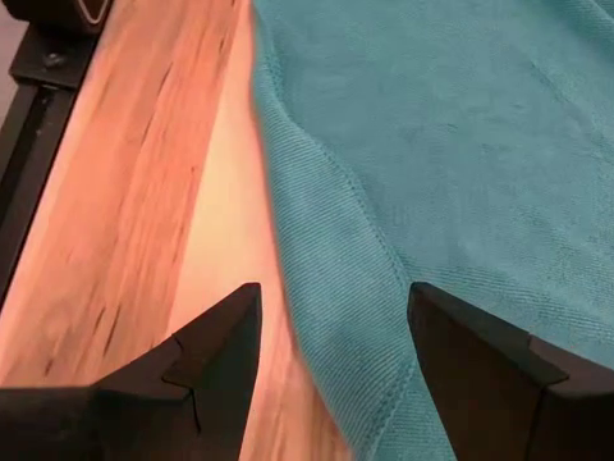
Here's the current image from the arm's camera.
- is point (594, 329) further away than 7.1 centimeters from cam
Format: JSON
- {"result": true}
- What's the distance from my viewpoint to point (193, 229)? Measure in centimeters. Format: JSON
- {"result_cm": 14.8}
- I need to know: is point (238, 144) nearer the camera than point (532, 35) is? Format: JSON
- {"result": true}
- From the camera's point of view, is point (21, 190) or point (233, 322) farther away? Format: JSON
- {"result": "point (21, 190)"}
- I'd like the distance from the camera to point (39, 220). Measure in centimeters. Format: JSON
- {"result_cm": 13.9}
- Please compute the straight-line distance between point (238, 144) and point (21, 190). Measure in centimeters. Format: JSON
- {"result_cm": 7.8}
